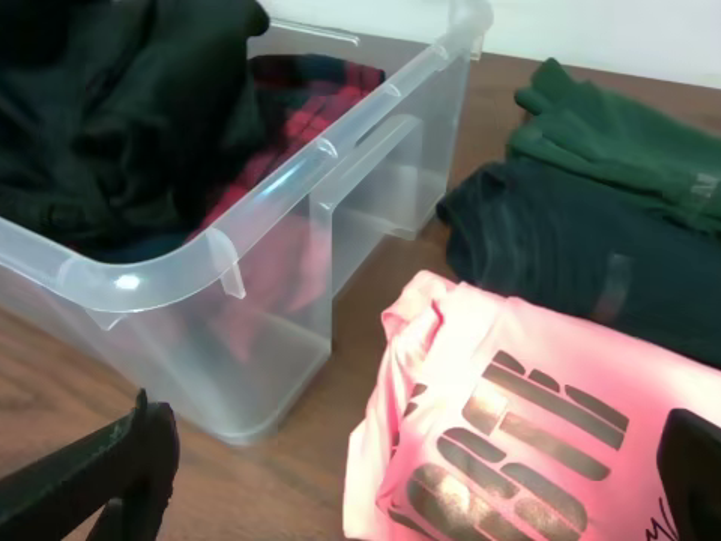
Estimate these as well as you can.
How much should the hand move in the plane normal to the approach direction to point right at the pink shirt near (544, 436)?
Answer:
Right: 0.052 meters / down: 0.076 meters.
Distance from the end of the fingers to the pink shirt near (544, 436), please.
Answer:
0.124 meters.
